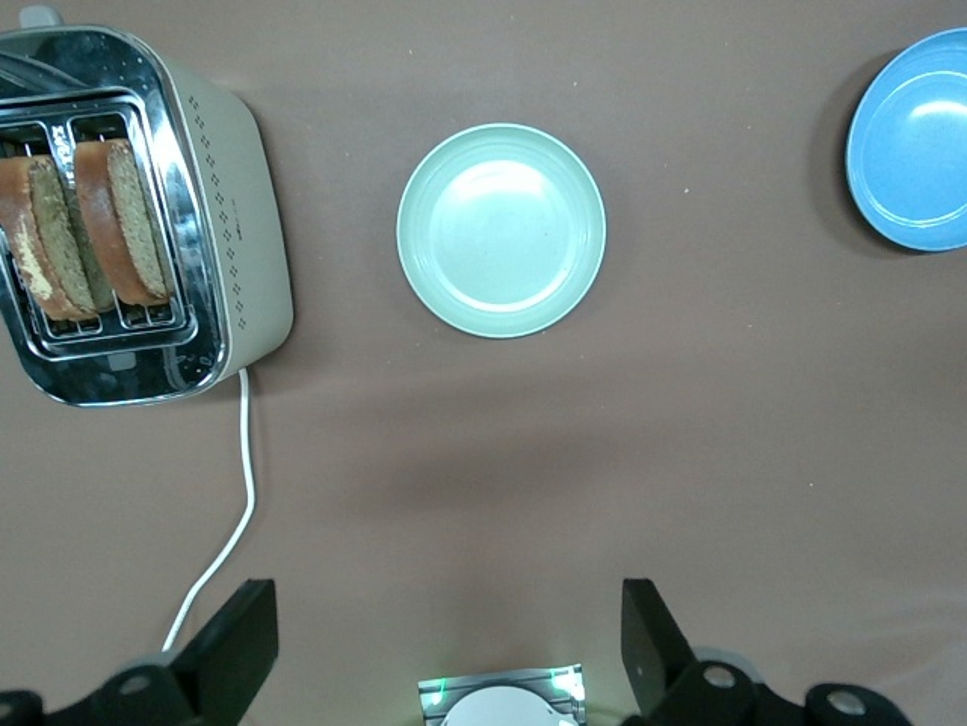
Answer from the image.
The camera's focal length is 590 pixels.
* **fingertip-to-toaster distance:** 41 centimeters
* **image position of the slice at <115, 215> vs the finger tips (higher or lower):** higher
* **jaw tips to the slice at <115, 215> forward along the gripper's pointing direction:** 20 centimeters
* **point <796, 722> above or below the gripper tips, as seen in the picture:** below
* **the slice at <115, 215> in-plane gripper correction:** left: 22 centimeters; up: 14 centimeters
